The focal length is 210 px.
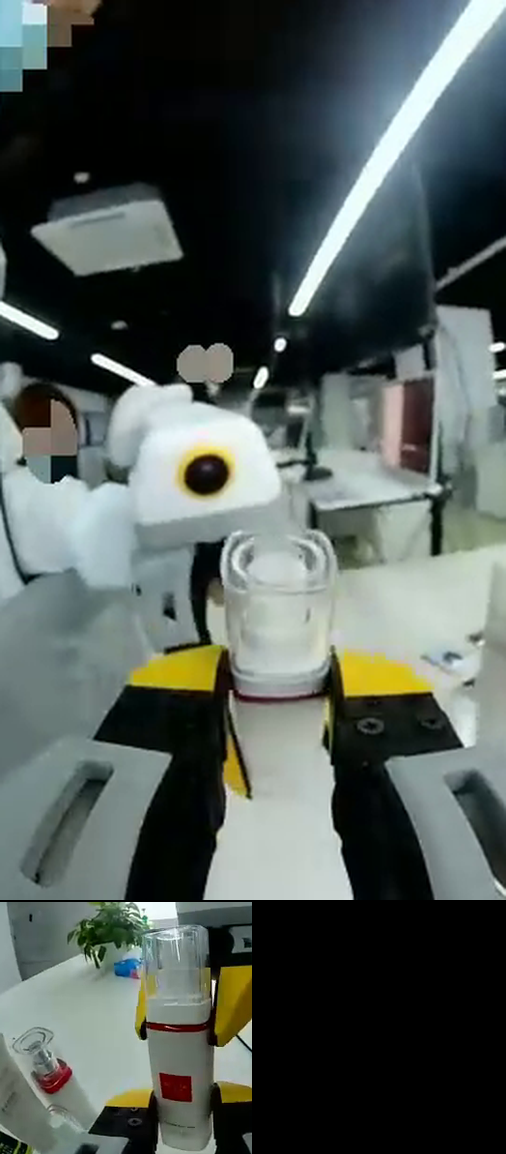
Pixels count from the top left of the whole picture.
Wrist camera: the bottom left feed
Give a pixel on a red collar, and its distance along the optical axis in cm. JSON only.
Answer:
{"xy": [57, 1081], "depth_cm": 18.5}

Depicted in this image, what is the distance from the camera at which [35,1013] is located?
664mm

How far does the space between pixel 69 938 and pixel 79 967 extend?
0.239 m

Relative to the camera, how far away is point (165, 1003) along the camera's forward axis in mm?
82

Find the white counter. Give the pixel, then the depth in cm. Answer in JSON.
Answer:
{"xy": [98, 1015], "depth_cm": 56.7}

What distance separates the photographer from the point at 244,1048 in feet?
1.084

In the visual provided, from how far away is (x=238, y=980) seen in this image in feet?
0.283

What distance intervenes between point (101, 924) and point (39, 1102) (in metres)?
0.822

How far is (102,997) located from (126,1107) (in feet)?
1.976

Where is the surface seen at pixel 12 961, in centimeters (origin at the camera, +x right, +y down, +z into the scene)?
(-173.6, -83.6, 255.6)

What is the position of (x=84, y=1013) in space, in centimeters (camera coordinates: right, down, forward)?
(-12.3, -3.9, 59.4)

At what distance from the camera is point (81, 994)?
0.734 m

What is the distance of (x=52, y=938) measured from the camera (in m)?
2.803

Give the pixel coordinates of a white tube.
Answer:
(7, 1092)

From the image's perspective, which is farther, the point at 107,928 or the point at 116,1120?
the point at 107,928

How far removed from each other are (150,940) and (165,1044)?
0.045 metres

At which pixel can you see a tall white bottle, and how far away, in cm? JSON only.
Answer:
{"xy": [182, 1068], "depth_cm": 8.8}

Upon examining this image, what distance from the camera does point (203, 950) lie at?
0.248 feet

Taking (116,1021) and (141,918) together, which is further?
(141,918)

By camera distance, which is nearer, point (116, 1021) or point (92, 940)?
point (116, 1021)

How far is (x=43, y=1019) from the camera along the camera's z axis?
614 mm
